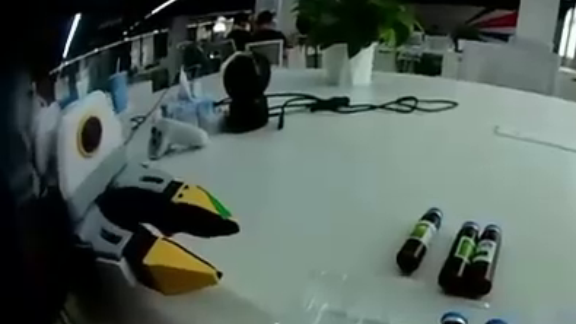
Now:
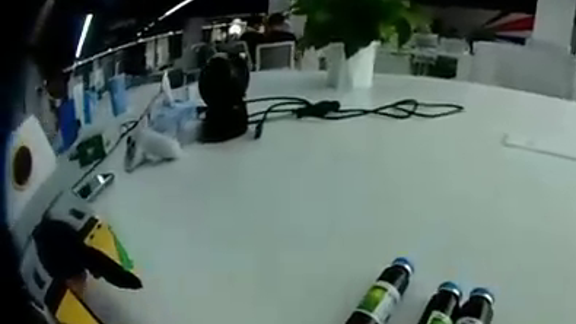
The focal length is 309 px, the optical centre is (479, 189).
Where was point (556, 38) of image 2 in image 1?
[539, 36]
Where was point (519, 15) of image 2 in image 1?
[502, 12]
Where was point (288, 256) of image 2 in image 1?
[340, 216]
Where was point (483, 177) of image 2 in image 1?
[484, 159]
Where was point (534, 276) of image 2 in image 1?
[531, 226]
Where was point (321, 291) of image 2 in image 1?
[375, 238]
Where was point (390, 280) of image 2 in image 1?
[431, 224]
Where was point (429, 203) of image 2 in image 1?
[445, 178]
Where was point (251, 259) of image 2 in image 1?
[308, 220]
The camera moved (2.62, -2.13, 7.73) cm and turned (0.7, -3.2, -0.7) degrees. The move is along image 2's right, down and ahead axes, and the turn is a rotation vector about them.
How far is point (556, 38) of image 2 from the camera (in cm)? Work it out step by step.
Same point in image 1: (539, 36)
Lens distortion: too large to triangulate
Estimated depth ≈ 503.7 cm
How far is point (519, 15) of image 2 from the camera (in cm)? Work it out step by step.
Same point in image 1: (502, 12)
Lens distortion: too large to triangulate
Estimated depth ≈ 517.1 cm
